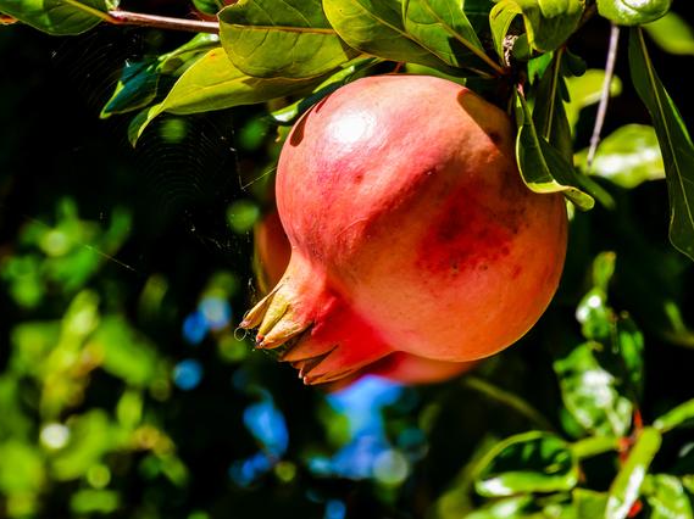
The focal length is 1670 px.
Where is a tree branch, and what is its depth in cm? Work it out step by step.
Position in the image: (161, 22)
Edge pixels: (105, 18), (217, 28)
Apparent size = sqrt((217 - 105)^2 + (28 - 18)^2) = 112 px
True size ≈ 3.6 cm
Distance from the camera = focal length * true size / apparent size = 1670 * 3.6 / 112 = 53.7 cm
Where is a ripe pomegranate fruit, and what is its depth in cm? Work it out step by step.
Position in the image: (406, 232)
Edge pixels: (304, 380), (494, 107)
Apparent size = sqrt((494 - 304)^2 + (380 - 107)^2) = 333 px
True size ≈ 9.3 cm
Distance from the camera = focal length * true size / apparent size = 1670 * 9.3 / 333 = 46.6 cm
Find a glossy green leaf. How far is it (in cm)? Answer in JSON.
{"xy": [677, 162], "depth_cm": 50.0}
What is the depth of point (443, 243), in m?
0.457
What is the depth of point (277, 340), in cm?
49.6
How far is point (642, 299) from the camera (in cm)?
71.2
